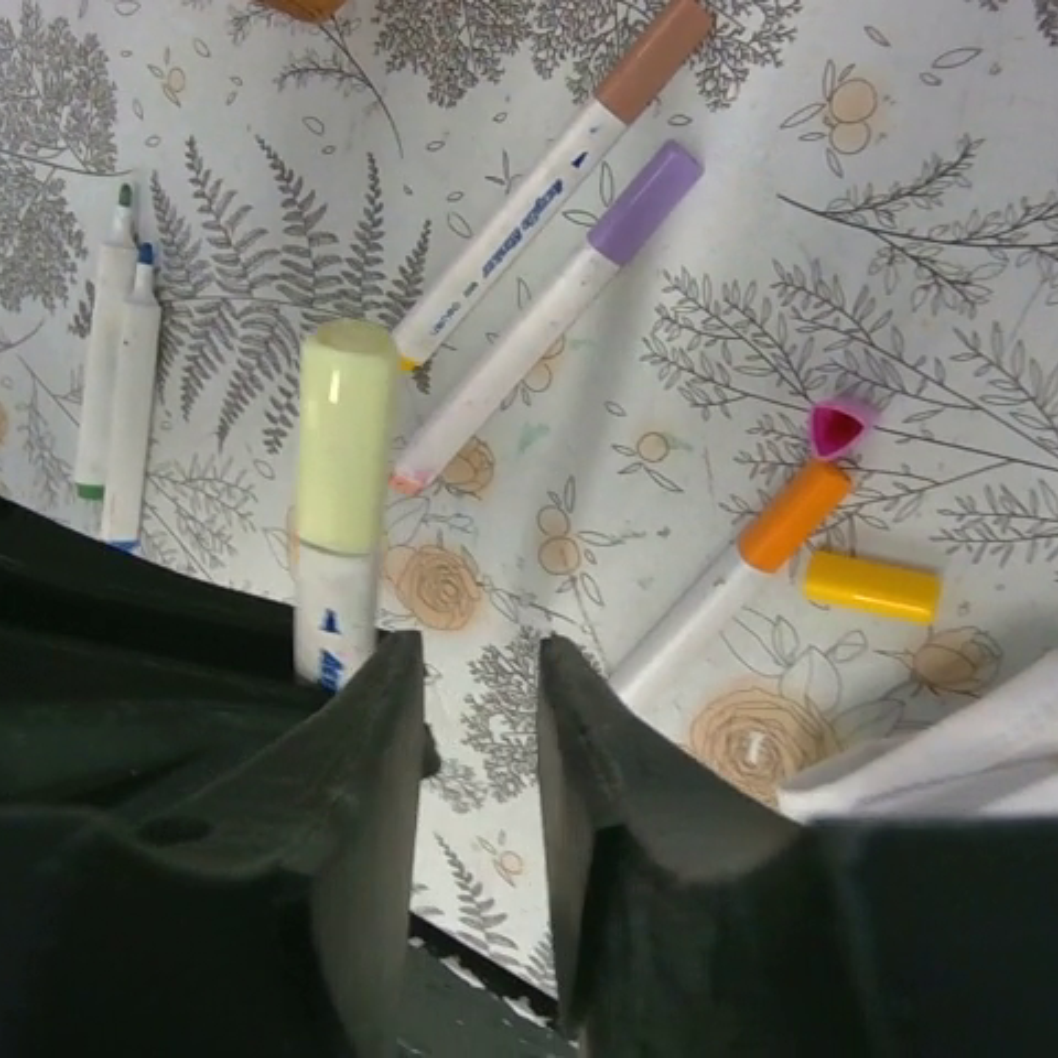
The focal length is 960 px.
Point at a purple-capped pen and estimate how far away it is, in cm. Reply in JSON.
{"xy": [673, 170], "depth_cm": 23.3}
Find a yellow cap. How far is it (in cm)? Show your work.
Pixel: (869, 585)
Endpoints: (808, 574), (937, 600)
Size in pixels = √((937 - 808)² + (600 - 574)²) = 132 px
Physical size ≈ 3.0 cm
Depth = focal length × physical size / size in pixels = 960 × 3.0 / 132 = 21.8 cm
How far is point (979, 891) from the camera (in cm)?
3.3
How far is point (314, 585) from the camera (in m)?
0.14
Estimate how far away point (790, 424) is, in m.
0.24
